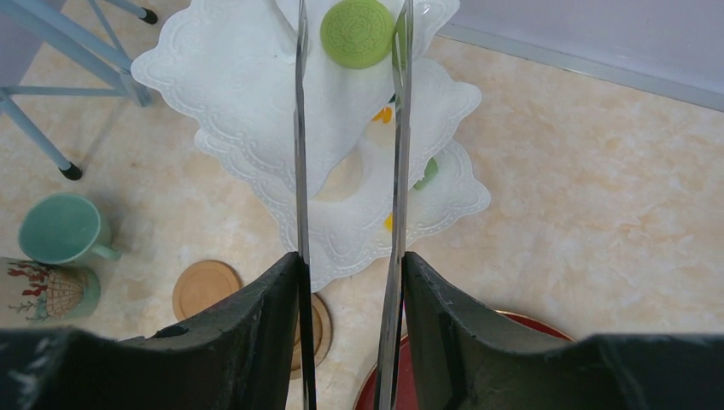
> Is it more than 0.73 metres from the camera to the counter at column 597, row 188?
no
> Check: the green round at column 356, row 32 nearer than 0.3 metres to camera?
yes
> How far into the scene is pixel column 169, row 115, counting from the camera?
Approximately 0.517 metres.
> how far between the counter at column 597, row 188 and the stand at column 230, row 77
They're about 0.424 metres apart.
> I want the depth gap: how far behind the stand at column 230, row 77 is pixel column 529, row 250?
Estimated 0.207 metres.
